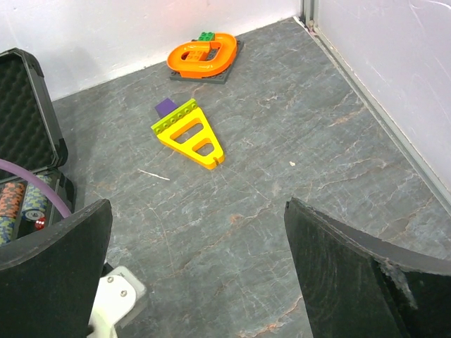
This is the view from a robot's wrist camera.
(1) Which way should the end effector shift to line up with the yellow toy, left or right?
Solution: left
(2) fingertips to the yellow toy, forward component along the approach axis only (cm)? Leave out the unit.
Solution: 33.5
